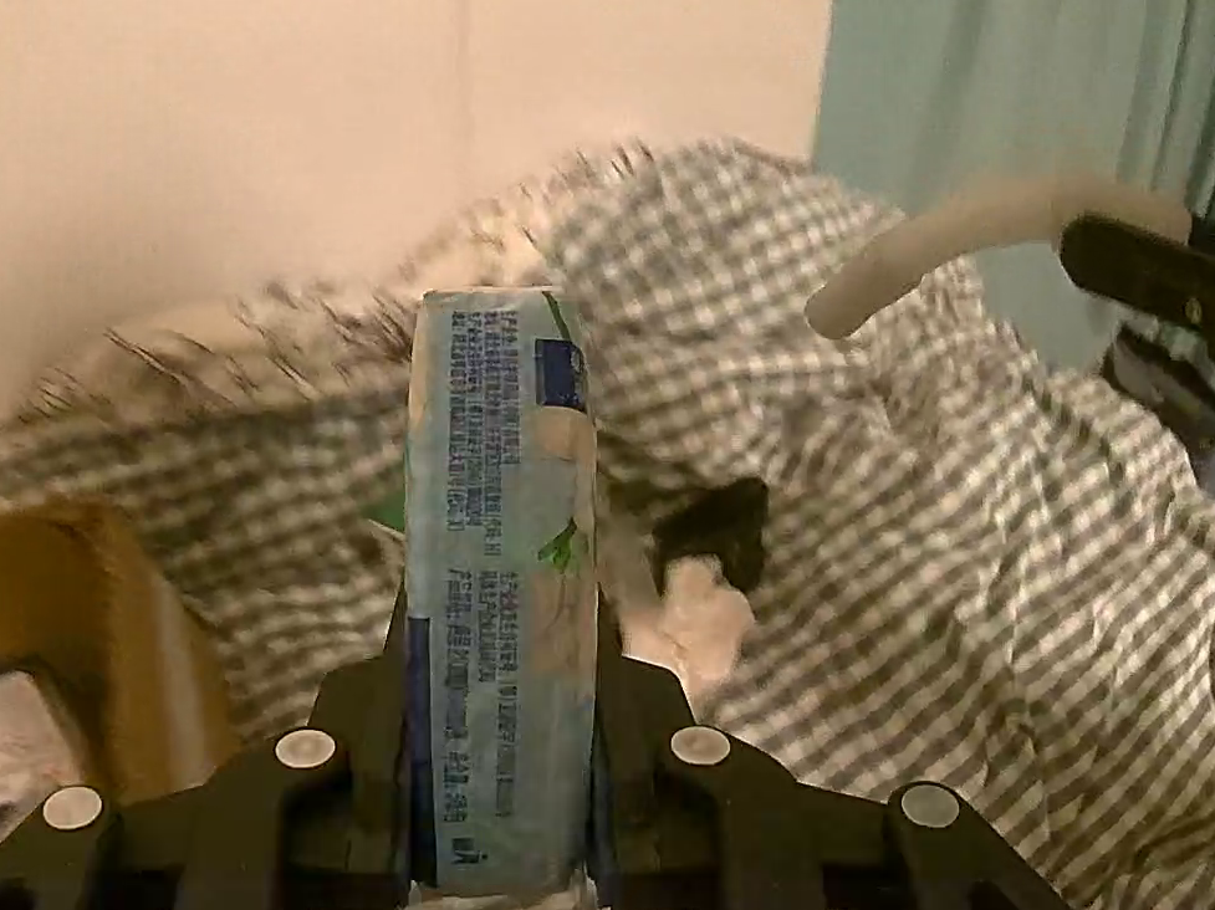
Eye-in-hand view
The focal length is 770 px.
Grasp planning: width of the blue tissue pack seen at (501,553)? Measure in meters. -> Around 0.023 m, I'd say.
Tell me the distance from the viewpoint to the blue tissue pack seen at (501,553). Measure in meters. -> 0.092 m, roughly.
